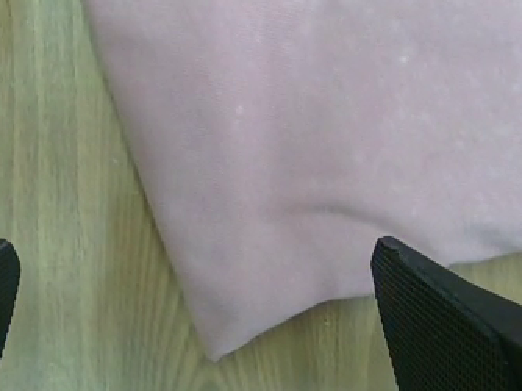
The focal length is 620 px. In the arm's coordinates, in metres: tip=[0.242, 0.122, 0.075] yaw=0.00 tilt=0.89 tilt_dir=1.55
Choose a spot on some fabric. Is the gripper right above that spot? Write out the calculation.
Fabric: pixel (410, 16)
Spot straight below the gripper: (191, 233)
Gap right in the picture: about 0.078 m
Gap up in the picture: about 0.075 m
Picture right, in the arm's axes = (cos(yaw), sin(yaw)) = (cos(0.00), sin(0.00)) = (1.000, 0.000)
Picture up, in the arm's axes = (-sin(yaw), cos(yaw)) = (0.000, 1.000)
Move = gap right * picture right + gap up * picture up = 0.078 * (1.000, 0.000) + 0.075 * (0.000, 1.000) = (0.078, 0.075) m
Target = tip + move = (0.242, 0.122) + (0.078, 0.075) = (0.320, 0.197) m
Length of the move = sqrt(0.078^2 + 0.075^2) = 0.108 m
Lined up (within 0.02 m)? 0.108 >= 0.02, so no
